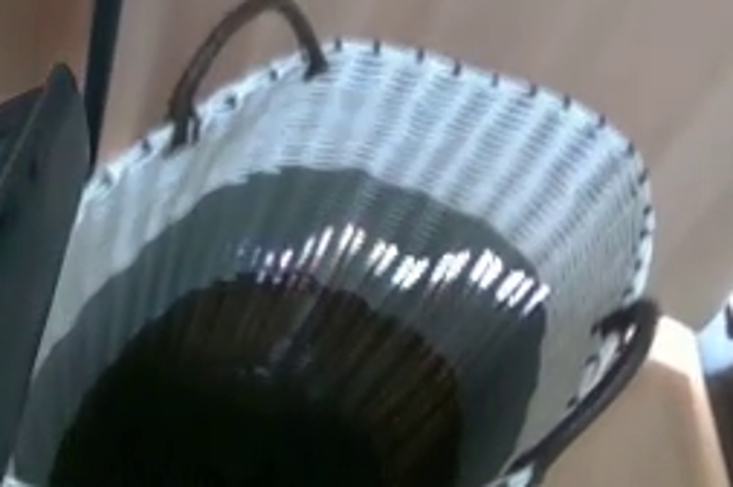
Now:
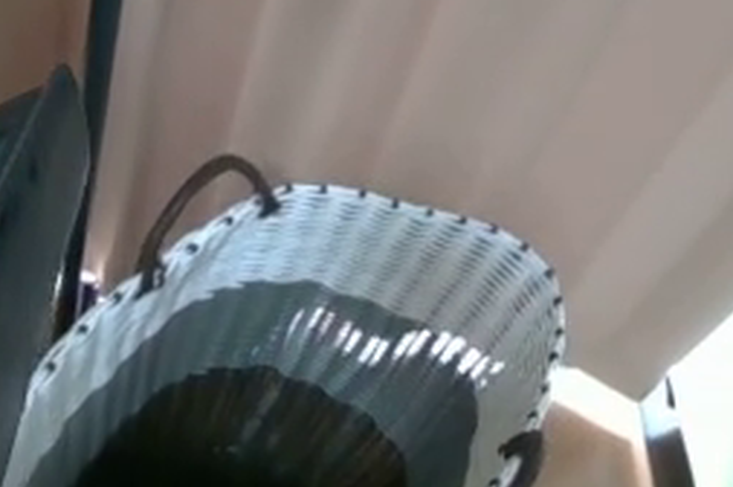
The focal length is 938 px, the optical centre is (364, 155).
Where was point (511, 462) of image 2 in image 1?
[610, 338]
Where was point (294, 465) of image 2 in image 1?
[330, 386]
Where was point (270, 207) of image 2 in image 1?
[317, 66]
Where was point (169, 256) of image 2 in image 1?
[204, 108]
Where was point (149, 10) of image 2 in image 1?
out of view
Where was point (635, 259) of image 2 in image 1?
[700, 169]
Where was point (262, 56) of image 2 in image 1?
out of view
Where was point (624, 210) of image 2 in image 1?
[693, 109]
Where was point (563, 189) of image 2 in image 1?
[628, 84]
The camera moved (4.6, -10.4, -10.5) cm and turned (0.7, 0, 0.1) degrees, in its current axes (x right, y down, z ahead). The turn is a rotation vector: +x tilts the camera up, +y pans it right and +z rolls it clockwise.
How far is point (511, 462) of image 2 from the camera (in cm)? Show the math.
Same point in image 1: (610, 338)
Lens distortion: small
With the camera's turn undone = (610, 338) rotated by (-0.7, 0, -0.1) degrees = (611, 349)
Parallax in y = 349 − 462 = -113 px
Pixels from centre = 349 − 155 = 194 px
Depth = (focal length × move down − pixels from centre × move ahead) / parallax = (938 × (-10.4) − 194 × (-10.5)) / (-113) = (-9755.2 − (-2037)) / (-113) = -7718.2 / (-113) = 68.3 cm
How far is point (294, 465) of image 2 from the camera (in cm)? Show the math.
Same point in image 1: (330, 386)
Lens distortion: small
With the camera's turn undone = (330, 386) rotated by (-0.7, 0, -0.1) degrees = (330, 398)
Parallax in y = 398 − 465 = -67 px
Pixels from centre = 398 − 155 = 243 px
Depth = (focal length × move down − pixels from centre × move ahead) / parallax = (938 × (-10.4) − 243 × (-10.5)) / (-67) = (-9755.2 − (-2551.5)) / (-67) = -7203.7 / (-67) = 107.5 cm
